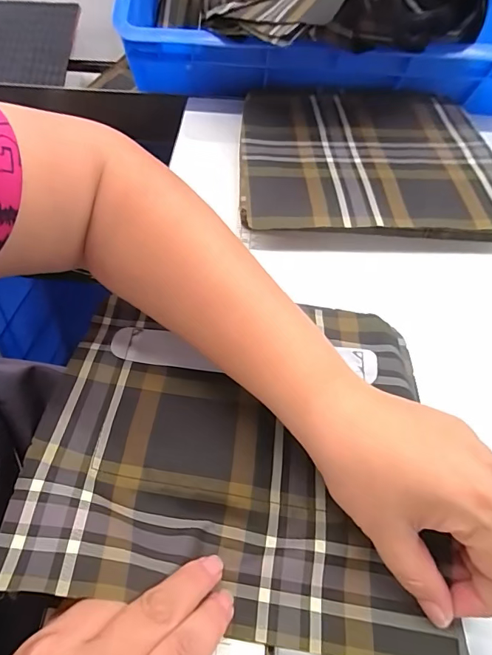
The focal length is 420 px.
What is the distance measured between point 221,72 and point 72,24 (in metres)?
0.378

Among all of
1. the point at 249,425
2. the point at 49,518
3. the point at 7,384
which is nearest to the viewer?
the point at 49,518

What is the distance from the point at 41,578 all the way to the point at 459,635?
21.4cm

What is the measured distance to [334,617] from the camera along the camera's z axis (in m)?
0.234

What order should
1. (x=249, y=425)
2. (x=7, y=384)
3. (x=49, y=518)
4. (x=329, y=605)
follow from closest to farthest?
(x=49, y=518) → (x=329, y=605) → (x=249, y=425) → (x=7, y=384)

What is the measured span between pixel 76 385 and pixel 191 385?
8.0 centimetres

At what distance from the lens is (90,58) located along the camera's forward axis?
67.8cm

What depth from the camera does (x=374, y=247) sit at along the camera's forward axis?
0.405 m

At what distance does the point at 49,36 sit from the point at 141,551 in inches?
32.41

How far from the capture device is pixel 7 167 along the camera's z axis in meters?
0.210

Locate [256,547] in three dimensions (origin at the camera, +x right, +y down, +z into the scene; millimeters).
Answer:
(4, 128, 249)

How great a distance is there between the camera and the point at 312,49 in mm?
473

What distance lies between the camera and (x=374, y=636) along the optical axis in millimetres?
231

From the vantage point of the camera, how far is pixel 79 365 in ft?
0.952

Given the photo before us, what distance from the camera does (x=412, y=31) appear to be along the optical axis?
424mm

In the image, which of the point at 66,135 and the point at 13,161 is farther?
the point at 66,135

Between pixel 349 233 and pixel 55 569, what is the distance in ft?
1.154

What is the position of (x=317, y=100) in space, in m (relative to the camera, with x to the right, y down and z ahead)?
(0.077, -0.263, 0.497)

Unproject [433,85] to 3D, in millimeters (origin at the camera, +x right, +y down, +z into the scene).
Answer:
(216, -288, 528)

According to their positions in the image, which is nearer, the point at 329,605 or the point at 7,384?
the point at 329,605

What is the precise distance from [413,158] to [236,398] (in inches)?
12.63

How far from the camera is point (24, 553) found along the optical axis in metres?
0.197

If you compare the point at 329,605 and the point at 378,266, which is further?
the point at 378,266
